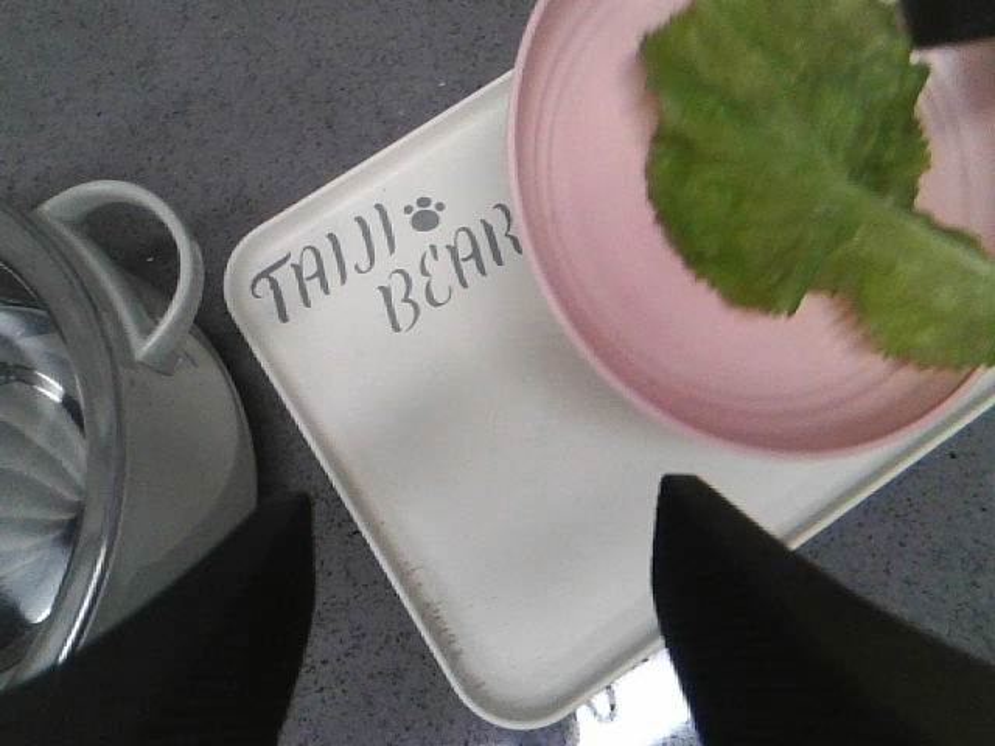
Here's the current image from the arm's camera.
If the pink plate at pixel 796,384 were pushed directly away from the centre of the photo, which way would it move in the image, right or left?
right
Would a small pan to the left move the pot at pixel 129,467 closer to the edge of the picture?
no
